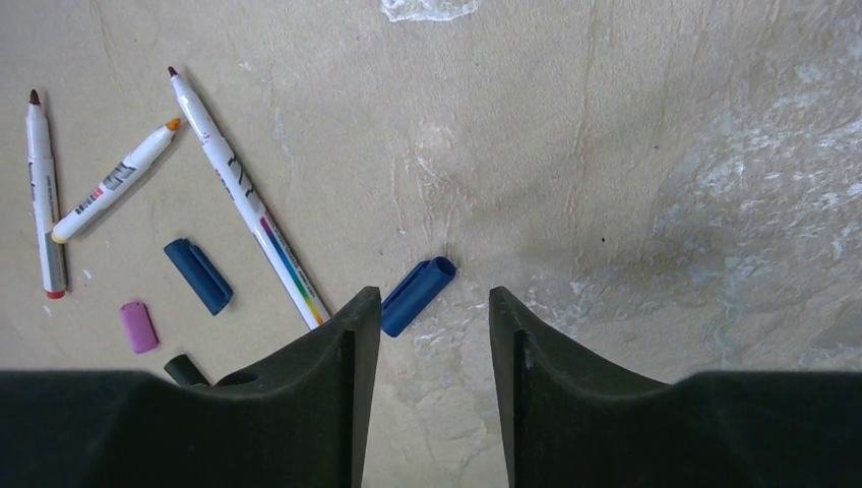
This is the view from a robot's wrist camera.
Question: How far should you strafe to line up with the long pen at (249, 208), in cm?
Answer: 8.0 cm to the left

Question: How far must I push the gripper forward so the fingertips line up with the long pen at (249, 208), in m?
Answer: 0.050 m

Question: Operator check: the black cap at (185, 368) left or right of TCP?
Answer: Left

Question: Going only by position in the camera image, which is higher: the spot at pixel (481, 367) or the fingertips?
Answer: The fingertips

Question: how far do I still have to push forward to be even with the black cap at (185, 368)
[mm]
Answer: 27 mm

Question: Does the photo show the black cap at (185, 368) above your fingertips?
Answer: No

